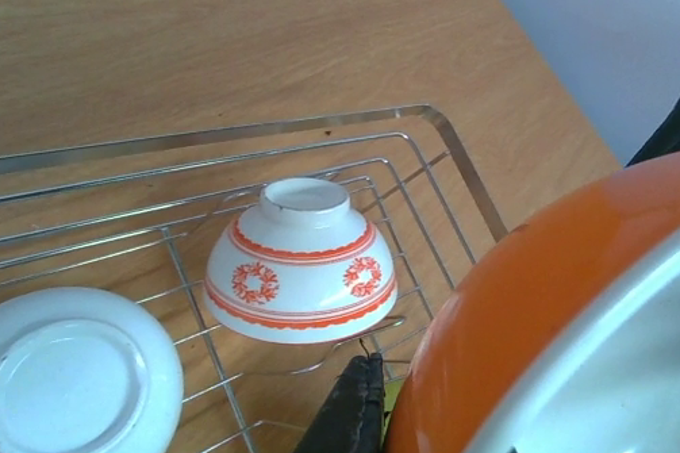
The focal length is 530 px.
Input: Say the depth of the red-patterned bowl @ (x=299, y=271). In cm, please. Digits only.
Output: 26.6
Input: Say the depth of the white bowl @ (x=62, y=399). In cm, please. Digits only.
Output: 21.4
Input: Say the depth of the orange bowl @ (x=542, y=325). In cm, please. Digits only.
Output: 6.0
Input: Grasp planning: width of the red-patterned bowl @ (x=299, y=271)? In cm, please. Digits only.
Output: 10.1
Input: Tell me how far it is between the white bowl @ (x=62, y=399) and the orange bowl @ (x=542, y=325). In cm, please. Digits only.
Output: 22.8
